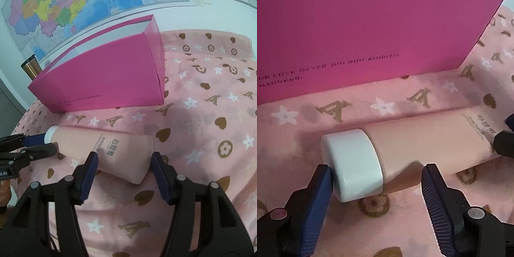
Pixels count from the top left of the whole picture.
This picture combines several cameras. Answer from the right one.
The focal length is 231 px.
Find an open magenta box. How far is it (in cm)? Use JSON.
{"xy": [317, 27], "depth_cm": 12.9}
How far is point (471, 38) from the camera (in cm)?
20.1
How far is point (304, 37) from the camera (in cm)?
13.2
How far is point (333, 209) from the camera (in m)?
0.131
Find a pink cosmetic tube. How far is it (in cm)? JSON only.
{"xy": [426, 143], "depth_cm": 13.7}
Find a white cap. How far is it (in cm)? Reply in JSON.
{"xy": [353, 166], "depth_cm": 11.5}
